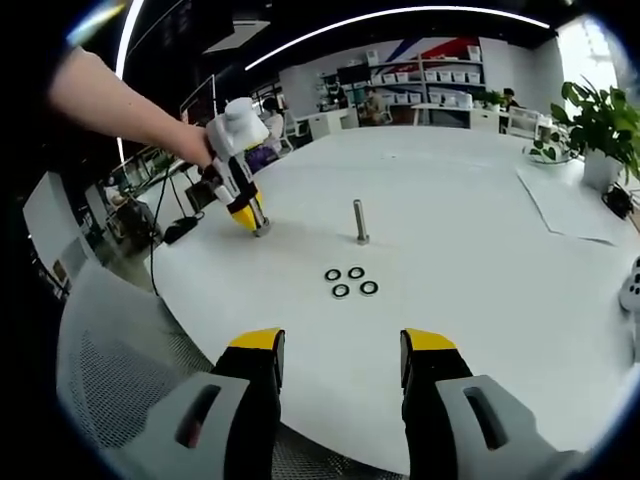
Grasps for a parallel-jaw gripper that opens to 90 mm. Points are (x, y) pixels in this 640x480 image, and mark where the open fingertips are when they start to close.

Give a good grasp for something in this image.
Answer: [[346, 224], [374, 220]]

